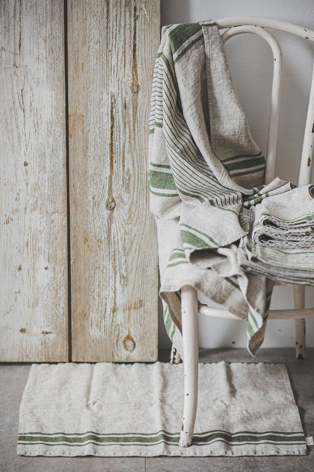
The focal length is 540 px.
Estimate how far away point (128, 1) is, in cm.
136.8
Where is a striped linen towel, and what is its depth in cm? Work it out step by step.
Pixel: (157, 410)
Endpoints: (21, 410), (296, 410)
Size in the image = 296 - 21 = 275 px
True size: about 69.1 cm
Depth = focal length * true size / size in the image = 540 * 69.1 / 275 = 135.7 cm
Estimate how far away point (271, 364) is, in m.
1.552
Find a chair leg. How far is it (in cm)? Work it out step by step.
Pixel: (189, 363)
Endpoints: (187, 446), (190, 286)
Size in the image = sqrt((190 - 187)^2 + (446 - 286)^2) = 160 px
True size: about 35.4 cm
Depth = focal length * true size / size in the image = 540 * 35.4 / 160 = 119.5 cm
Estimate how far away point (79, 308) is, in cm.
153.4
